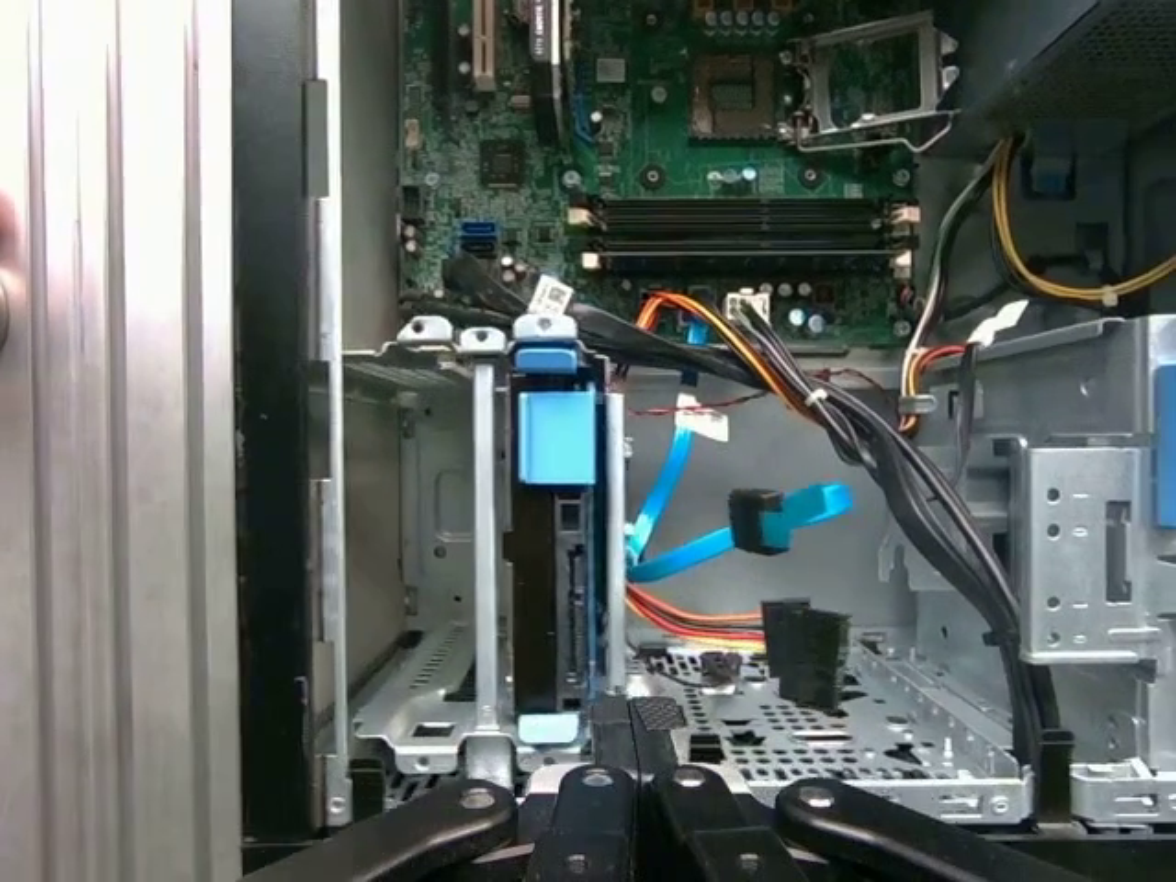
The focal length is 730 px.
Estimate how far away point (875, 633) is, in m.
0.363
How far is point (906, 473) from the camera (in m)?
0.258
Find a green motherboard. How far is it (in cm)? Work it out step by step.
Position in the image: (680, 87)
Opposite edges: (401, 173), (914, 173)
Span in the image = 914 - 401 = 513 px
True span ~ 24.3 cm
Distance from the camera = focal length * true span / span in the image = 730 * 24.3 / 513 = 34.6 cm
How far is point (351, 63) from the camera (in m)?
0.284
